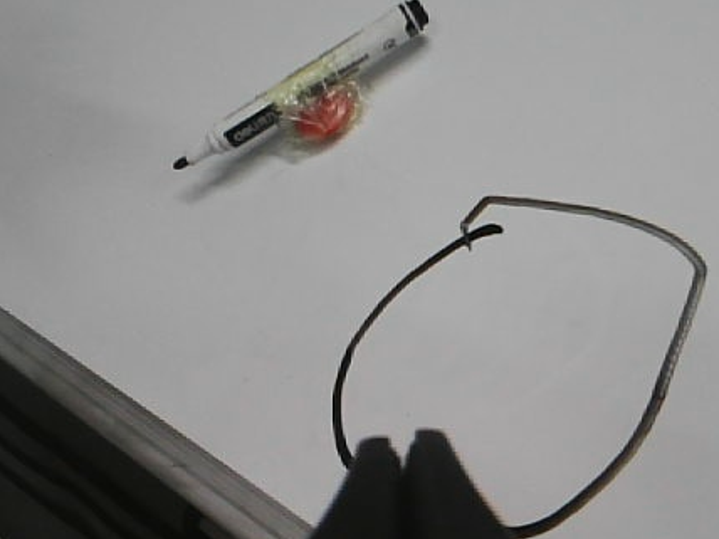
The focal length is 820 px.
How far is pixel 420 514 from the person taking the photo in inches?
3.55

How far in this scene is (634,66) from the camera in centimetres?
33.2

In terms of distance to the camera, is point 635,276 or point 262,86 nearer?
point 635,276

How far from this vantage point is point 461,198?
0.345 meters

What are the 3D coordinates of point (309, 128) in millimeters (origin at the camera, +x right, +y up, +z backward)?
(-23, 66, -385)

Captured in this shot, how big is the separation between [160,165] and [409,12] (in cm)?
15.2

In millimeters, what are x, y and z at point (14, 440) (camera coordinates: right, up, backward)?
(-250, -125, -619)

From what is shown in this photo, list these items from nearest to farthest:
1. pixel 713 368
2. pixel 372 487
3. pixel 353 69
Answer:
pixel 372 487, pixel 713 368, pixel 353 69

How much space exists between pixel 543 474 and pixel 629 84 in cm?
16.0

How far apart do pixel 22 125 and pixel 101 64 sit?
2.34 inches

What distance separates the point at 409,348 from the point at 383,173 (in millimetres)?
85

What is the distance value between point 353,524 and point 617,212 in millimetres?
249

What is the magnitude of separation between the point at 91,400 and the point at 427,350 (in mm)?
163

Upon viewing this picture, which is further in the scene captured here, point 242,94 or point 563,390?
point 242,94

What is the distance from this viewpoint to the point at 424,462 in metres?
0.102

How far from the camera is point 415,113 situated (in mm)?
373

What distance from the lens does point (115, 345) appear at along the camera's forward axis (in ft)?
1.301

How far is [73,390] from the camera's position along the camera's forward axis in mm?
392

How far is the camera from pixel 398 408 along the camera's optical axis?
1.051ft

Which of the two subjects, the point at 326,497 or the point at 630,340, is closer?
the point at 630,340

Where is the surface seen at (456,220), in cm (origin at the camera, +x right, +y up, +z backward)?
(4.0, 2.0, -34.2)

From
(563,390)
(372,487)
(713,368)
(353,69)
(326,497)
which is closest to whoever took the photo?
(372,487)

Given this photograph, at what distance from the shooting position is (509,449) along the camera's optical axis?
295 mm
